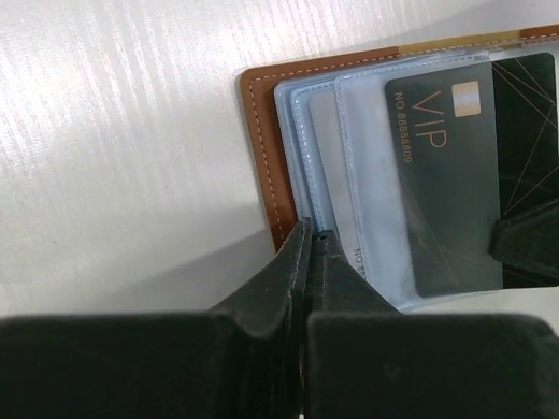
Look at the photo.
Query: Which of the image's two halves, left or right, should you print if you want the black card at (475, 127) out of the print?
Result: left
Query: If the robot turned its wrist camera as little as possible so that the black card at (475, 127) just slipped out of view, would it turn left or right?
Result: left
